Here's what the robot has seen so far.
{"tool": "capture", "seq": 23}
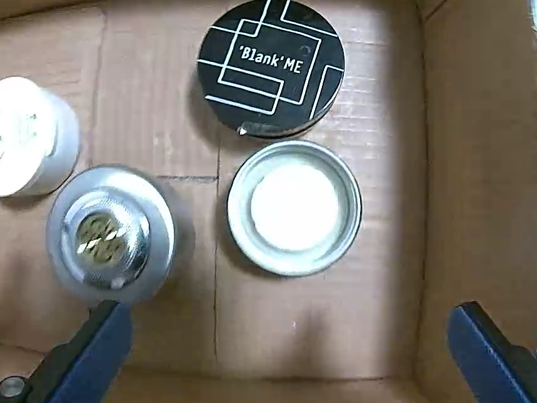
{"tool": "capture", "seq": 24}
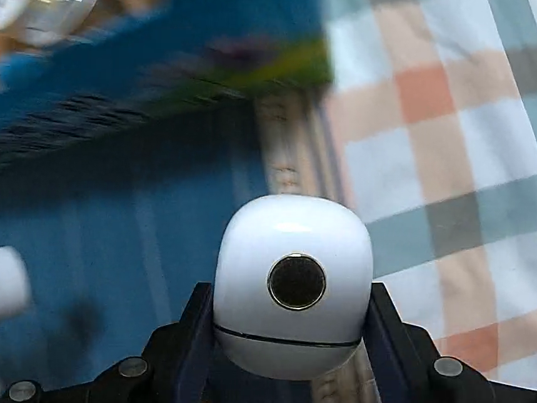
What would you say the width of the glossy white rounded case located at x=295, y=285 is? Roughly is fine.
42 mm
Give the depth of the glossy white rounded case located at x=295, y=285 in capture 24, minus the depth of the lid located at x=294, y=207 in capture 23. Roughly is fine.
-80 mm
